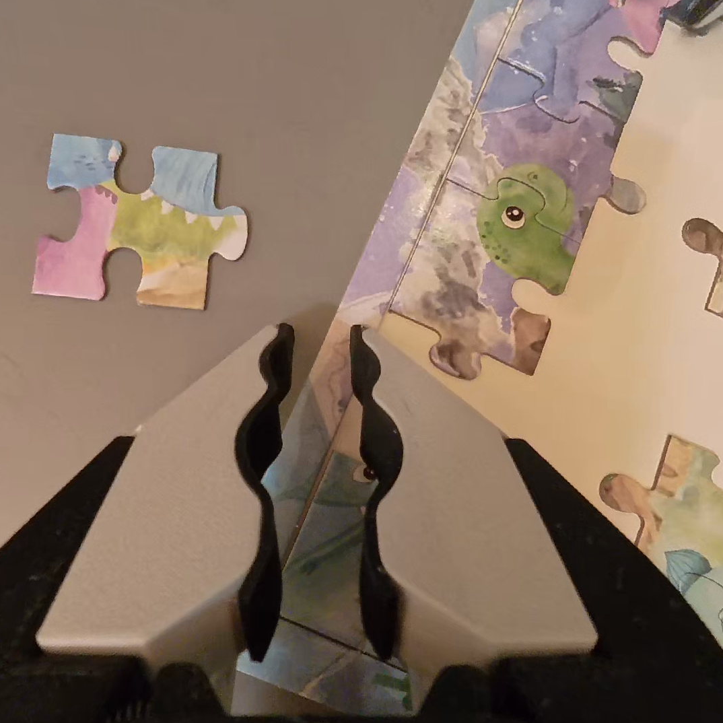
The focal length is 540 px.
Would you say point column 74, row 388 sits under 200 mm away from the camera? Return a boolean.

True

Would you say point column 632, row 200 sits under 100 mm away from the camera? Return a boolean.

False

Would you say point column 70, row 618 sits under 30 mm away from the camera? Return a boolean.

False

Would you say point column 487, row 21 sits under 100 mm away from the camera? Return a boolean.

False

